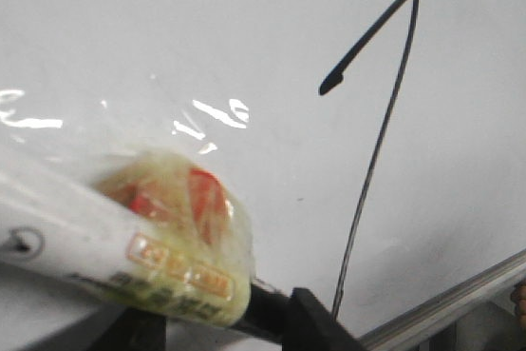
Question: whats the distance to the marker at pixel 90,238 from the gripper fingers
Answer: About 5.6 centimeters from the marker at pixel 90,238.

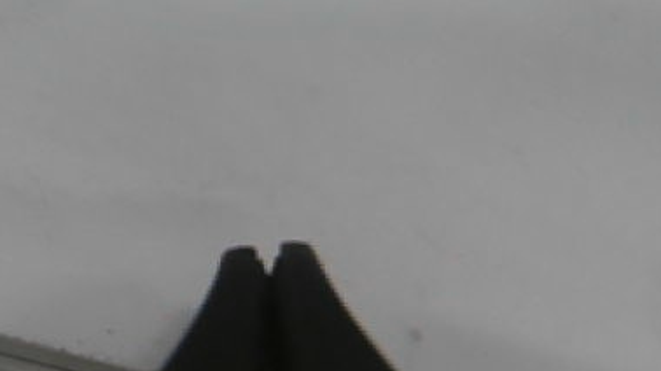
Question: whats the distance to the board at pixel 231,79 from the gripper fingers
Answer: About 6.7 centimeters from the board at pixel 231,79.

